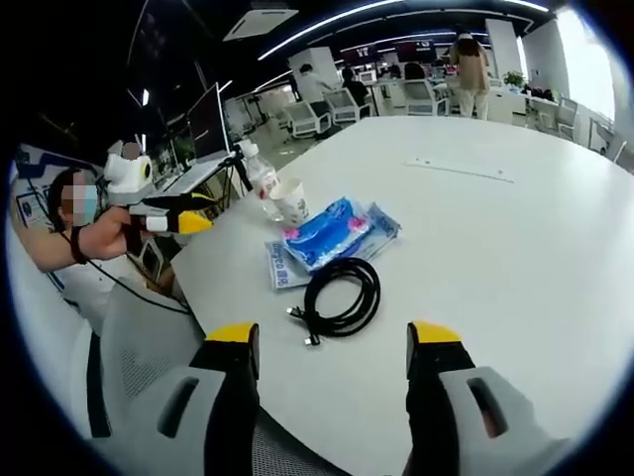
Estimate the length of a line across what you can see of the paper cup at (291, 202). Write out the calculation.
Real size ≈ 5.1 cm
Opposite edges: (279, 210), (303, 195)
Size in pixels = √((303 - 279)² + (210 - 195)²) = 28 px
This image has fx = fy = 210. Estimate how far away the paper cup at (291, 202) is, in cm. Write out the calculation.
Depth = focal length · real size / size in pixels = 210 · 5.1 / 28 = 38.2 cm
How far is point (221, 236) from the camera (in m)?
0.49
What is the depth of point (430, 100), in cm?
196.2
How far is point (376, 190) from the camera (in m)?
0.44
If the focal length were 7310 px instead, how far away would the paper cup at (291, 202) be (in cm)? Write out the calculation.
Depth = focal length · real size / size in pixels = 7310 · 5.1 / 28 = 1331.5 cm
